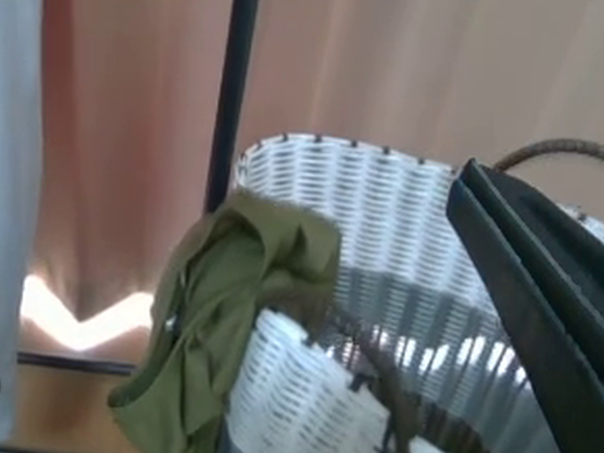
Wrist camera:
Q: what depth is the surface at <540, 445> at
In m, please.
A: Its depth is about 0.741 m.
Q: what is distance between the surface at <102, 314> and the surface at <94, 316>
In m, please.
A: roughly 0.013 m
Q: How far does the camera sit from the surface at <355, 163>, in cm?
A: I'd say 72.5 cm.
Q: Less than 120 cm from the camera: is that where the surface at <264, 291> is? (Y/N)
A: Y
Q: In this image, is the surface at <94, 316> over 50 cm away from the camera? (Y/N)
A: Y
